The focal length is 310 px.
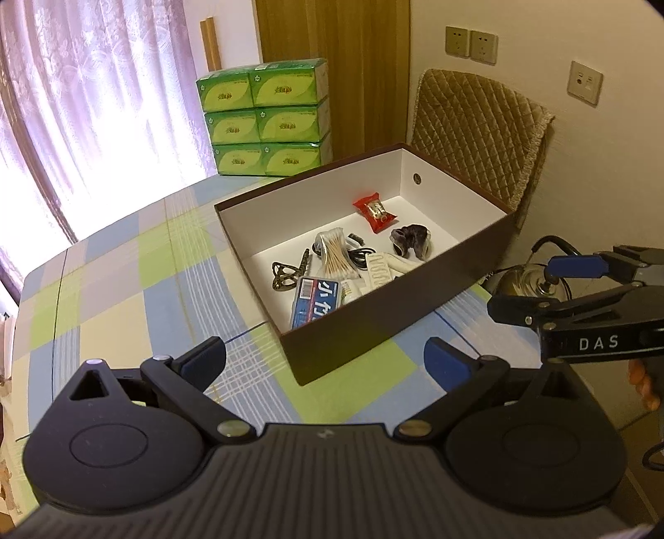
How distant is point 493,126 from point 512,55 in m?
0.212

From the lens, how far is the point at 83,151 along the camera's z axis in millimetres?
1011

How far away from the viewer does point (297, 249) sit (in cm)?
50.2

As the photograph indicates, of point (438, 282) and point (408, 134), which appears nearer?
point (438, 282)

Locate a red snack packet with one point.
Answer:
(374, 210)

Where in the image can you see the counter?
(125, 299)

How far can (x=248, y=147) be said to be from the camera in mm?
626

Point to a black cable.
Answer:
[361,254]

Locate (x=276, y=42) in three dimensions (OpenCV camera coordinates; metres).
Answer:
(-0.122, -0.528, 0.579)

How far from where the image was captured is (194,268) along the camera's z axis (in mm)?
489

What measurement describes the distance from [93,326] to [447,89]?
997mm

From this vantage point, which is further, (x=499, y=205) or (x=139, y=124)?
(x=139, y=124)

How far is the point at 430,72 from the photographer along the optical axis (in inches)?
29.20

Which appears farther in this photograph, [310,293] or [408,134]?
[408,134]

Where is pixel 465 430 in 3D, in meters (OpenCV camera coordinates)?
(0.030, 0.036, 0.057)

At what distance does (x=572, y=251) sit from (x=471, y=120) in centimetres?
44.0

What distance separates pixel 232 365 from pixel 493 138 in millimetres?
781

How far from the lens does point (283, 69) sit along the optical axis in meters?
0.489

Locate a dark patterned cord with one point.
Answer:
[284,276]

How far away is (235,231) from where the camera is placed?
1.486 feet

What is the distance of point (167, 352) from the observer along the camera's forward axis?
38.0 cm
